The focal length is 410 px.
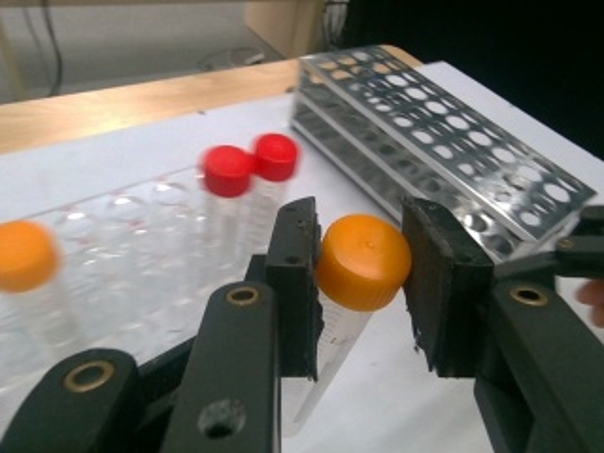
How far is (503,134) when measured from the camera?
1.082ft

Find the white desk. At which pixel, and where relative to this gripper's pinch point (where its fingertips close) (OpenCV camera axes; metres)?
(389, 397), offset (0.038, 0.099, 0.128)

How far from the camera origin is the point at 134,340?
0.610 ft

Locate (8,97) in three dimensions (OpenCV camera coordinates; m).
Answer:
(-1.041, -0.459, 1.483)

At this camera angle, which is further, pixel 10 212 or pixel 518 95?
pixel 518 95

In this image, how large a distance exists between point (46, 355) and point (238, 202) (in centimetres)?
9.3

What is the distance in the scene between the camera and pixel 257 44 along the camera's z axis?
214.5 centimetres

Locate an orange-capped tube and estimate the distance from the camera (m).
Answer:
(361, 263), 0.097 m

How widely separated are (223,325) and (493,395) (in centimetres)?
4.9

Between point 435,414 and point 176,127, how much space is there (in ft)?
1.029

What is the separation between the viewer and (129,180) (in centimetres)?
32.4

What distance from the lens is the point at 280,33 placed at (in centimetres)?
198.2

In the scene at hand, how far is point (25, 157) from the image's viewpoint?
320mm

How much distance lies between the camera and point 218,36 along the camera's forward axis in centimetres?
211.5

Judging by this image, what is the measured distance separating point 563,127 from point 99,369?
3.966 feet

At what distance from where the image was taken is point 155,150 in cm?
35.3

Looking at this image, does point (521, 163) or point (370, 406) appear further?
point (521, 163)

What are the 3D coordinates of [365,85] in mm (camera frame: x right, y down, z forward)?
(54, -120, 348)

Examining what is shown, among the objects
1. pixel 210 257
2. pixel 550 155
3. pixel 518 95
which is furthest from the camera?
pixel 518 95
